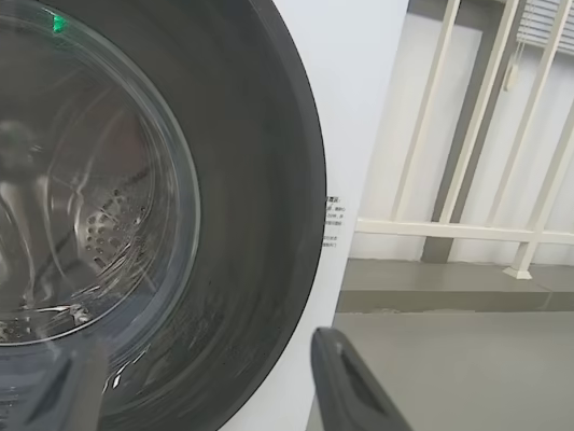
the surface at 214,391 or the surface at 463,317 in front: surface at 214,391
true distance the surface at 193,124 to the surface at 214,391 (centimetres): 22.2
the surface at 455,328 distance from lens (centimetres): 160.4
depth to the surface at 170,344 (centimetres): 44.0
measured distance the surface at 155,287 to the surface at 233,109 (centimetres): 16.4
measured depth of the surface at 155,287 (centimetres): 43.9
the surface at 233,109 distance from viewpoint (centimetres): 38.4
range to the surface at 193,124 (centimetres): 39.0
